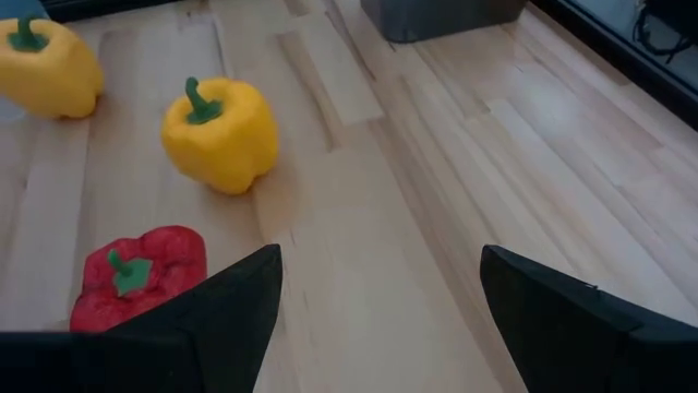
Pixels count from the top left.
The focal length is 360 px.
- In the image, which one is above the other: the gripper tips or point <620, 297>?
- the gripper tips
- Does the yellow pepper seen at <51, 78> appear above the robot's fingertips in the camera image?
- yes
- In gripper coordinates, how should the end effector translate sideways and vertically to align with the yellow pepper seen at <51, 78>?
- left 26.8 centimeters / up 4.6 centimeters
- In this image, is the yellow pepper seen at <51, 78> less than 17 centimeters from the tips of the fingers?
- no
